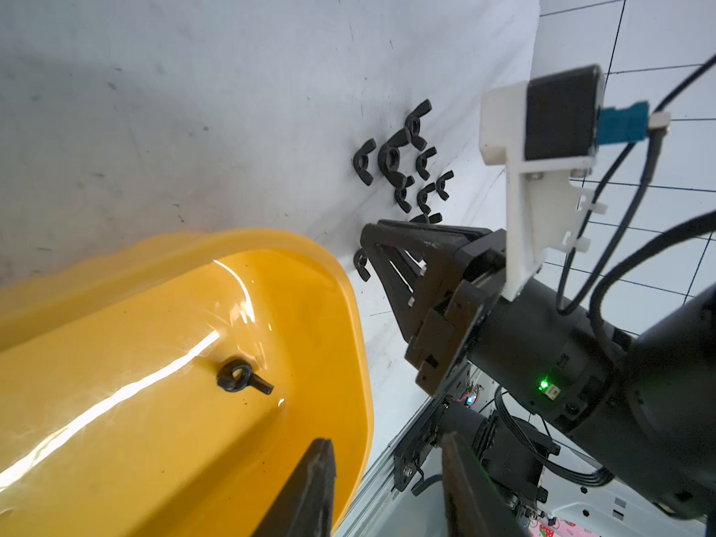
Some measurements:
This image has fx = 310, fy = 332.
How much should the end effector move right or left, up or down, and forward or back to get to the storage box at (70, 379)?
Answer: left 10.9 cm / up 0.7 cm / forward 1.9 cm
